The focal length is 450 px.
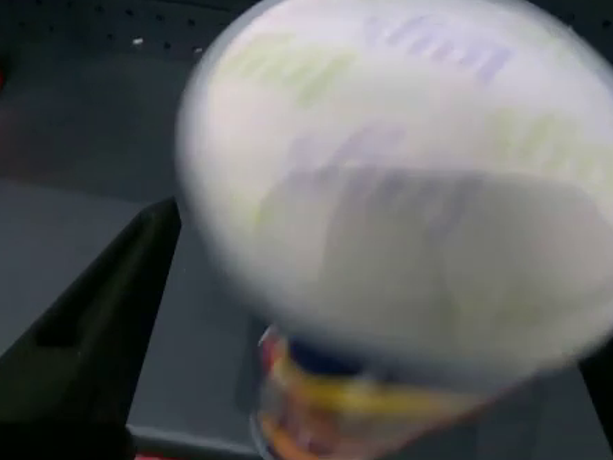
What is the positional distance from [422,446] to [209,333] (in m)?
0.125

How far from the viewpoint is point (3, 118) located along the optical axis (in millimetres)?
340

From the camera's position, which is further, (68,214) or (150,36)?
(150,36)

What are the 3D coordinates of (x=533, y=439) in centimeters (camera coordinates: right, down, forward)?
(11.7, 10.8, 23.1)

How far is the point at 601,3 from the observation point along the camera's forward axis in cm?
30.3

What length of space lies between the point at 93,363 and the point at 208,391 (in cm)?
16.7

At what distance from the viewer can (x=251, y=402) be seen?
23.1cm

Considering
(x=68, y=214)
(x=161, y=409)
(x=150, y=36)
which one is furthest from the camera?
(x=150, y=36)

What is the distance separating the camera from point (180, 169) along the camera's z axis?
323mm

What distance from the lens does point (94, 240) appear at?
0.931 ft

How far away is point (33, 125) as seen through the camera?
1.110 feet

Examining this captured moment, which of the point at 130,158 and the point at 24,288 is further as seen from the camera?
the point at 130,158

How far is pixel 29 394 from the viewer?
68mm

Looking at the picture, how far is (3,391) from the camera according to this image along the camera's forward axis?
6.8 cm

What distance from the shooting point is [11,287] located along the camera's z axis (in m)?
0.261

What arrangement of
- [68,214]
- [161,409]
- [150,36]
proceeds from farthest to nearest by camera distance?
[150,36], [68,214], [161,409]

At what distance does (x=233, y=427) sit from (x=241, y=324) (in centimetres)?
5.5

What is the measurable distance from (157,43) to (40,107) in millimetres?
105

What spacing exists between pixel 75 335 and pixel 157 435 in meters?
0.161

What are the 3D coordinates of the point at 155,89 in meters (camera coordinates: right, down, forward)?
(-0.121, -0.114, 0.373)

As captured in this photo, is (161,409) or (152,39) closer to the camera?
(161,409)

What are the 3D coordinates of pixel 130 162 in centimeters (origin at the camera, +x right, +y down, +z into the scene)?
(-12.3, -4.7, 32.4)

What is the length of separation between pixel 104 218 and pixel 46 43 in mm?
204
